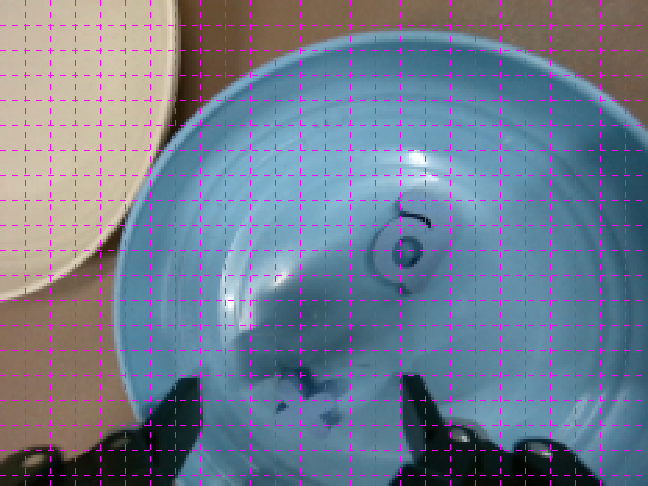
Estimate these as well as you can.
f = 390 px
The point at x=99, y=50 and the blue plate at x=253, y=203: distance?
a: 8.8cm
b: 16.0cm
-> a: 8.8cm
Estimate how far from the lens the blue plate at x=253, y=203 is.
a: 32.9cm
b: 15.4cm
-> b: 15.4cm
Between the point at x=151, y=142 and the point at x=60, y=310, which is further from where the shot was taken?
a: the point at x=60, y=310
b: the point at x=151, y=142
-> a: the point at x=60, y=310
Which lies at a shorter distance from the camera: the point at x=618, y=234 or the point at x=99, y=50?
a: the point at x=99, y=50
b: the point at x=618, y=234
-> b: the point at x=618, y=234
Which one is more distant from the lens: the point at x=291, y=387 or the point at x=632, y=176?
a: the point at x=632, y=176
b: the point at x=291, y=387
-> b: the point at x=291, y=387
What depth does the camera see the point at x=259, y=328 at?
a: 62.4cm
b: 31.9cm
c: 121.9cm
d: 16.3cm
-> d: 16.3cm
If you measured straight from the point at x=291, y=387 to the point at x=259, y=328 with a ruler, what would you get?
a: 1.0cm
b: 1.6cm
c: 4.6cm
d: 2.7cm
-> d: 2.7cm
